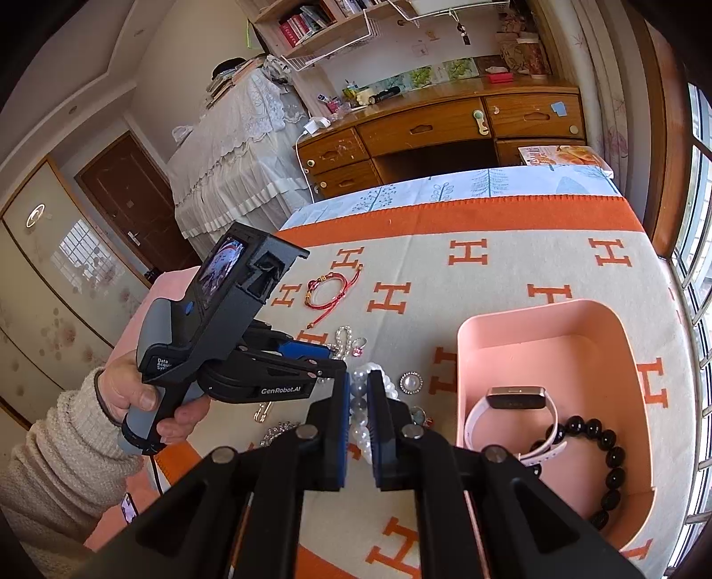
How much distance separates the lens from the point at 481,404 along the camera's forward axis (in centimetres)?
17.0

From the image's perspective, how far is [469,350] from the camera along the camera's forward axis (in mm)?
203

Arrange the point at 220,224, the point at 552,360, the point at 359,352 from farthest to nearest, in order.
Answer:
1. the point at 220,224
2. the point at 359,352
3. the point at 552,360

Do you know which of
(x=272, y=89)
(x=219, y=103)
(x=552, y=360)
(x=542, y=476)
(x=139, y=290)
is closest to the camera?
(x=542, y=476)

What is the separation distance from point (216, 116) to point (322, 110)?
663 millimetres

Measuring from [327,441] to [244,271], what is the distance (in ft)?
0.35

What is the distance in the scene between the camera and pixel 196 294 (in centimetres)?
16.8

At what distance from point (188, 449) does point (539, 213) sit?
561mm

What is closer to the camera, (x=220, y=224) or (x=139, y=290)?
(x=220, y=224)

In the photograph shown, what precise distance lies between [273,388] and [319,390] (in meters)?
0.11

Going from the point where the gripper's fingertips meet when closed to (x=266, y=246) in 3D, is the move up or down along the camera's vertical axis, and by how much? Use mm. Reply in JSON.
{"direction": "up", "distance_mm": 71}

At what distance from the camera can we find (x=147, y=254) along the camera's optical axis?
2.44 m

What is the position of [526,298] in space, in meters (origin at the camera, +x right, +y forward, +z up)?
(0.159, 0.220, 0.008)

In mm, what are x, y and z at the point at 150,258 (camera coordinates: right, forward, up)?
(-2411, 2481, 567)

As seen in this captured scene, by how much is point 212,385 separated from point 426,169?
3.679 feet

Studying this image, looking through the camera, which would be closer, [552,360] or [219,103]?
[552,360]

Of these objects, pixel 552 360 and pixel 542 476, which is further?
pixel 552 360

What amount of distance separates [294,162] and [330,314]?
1.17 metres

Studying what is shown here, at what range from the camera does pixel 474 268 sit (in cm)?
27.1

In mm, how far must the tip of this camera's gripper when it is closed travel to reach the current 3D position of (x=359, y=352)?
141

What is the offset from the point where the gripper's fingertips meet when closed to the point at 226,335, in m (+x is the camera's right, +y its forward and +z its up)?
(-0.078, 0.019, 0.020)

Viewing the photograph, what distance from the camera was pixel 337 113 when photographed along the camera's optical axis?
112.2 cm

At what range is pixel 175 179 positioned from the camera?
5.704 ft

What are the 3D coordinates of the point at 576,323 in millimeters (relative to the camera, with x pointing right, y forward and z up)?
(171, 161, -13)

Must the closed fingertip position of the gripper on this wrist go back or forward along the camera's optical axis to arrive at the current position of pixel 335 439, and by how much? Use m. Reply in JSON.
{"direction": "back", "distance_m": 0.057}

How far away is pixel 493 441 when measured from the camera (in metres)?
0.16

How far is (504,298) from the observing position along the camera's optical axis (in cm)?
23.2
